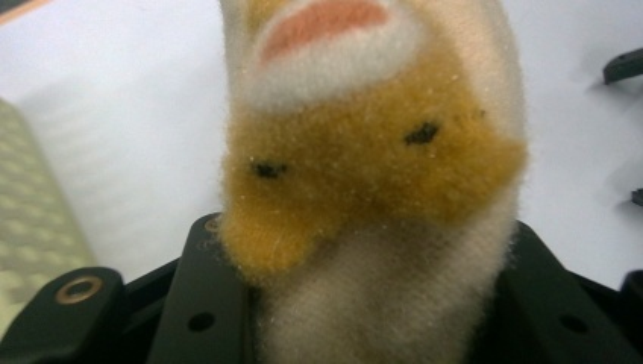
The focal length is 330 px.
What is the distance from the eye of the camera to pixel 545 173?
0.22m

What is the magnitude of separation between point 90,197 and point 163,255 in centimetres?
6.3

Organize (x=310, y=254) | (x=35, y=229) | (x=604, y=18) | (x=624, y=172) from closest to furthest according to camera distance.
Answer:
(x=310, y=254) → (x=35, y=229) → (x=624, y=172) → (x=604, y=18)

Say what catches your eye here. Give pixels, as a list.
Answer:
- toy (364,175)

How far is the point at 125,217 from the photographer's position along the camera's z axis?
0.680 feet

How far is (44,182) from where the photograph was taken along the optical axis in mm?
199

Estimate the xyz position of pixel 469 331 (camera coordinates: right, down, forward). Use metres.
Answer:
(0.029, 0.029, 0.064)

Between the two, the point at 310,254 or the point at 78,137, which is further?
the point at 78,137

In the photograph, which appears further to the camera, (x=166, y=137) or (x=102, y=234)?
(x=166, y=137)

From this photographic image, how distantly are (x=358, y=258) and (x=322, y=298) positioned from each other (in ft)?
0.04

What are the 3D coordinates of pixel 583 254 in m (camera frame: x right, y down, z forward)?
(0.165, 0.045, 0.206)

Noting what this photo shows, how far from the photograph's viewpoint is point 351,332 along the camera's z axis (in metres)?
0.06

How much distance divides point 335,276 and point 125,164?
209 millimetres

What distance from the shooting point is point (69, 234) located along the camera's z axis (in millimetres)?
187

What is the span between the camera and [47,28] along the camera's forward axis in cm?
25.3

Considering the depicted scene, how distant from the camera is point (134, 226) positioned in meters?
0.21

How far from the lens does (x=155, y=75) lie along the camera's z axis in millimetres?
242

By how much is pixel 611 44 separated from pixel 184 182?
1.115 ft
